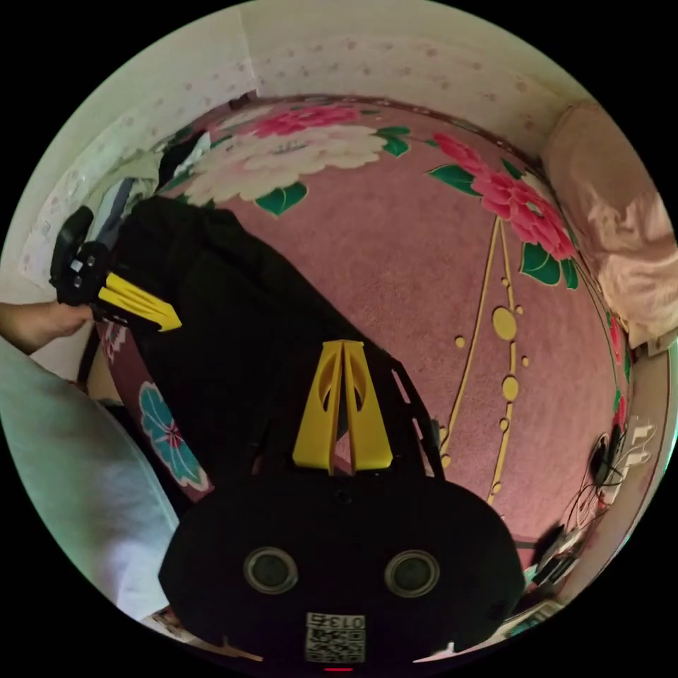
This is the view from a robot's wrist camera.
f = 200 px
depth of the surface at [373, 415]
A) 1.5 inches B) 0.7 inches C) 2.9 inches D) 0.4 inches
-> C)
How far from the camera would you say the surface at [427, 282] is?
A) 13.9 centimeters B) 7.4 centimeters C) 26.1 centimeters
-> C)
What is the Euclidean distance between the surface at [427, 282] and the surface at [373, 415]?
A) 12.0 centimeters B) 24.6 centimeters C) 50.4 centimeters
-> B)
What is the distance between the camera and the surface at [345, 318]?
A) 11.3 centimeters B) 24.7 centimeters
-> B)
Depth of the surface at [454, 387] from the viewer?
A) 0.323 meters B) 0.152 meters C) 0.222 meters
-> C)
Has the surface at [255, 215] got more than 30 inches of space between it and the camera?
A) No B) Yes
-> A)
